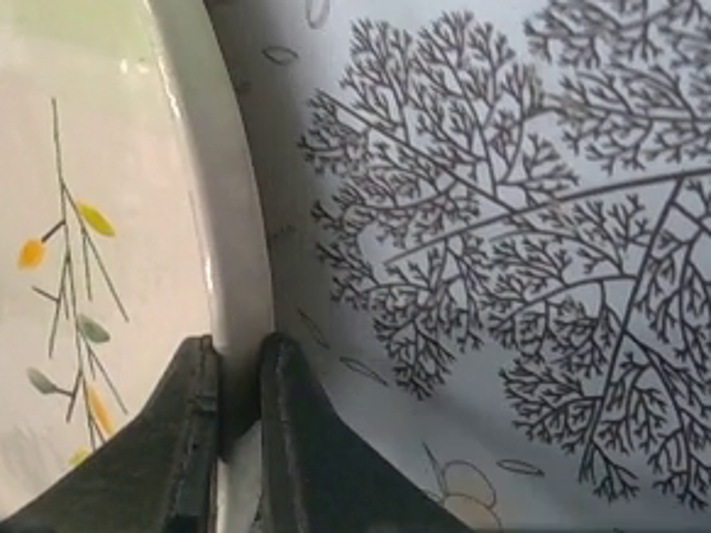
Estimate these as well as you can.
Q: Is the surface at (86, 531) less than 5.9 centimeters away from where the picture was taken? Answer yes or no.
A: No
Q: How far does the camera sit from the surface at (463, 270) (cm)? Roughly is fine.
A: Approx. 14 centimeters
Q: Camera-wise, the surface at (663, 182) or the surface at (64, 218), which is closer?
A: The surface at (663, 182)
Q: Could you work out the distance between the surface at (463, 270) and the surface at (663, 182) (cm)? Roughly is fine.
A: Approx. 3 centimeters
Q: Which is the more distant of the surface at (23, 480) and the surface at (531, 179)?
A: The surface at (23, 480)
